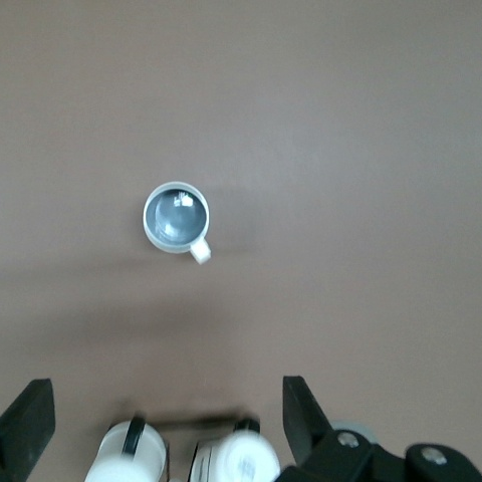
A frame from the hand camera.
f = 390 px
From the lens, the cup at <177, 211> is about 55.8 centimeters away.
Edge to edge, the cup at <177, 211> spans 8.8 centimeters.
